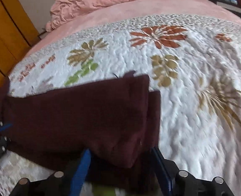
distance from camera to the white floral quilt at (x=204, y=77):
7.2 inches
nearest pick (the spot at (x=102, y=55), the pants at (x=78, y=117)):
the pants at (x=78, y=117)
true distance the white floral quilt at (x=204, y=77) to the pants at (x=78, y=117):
8.3 inches
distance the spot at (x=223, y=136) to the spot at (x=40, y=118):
11.3 inches
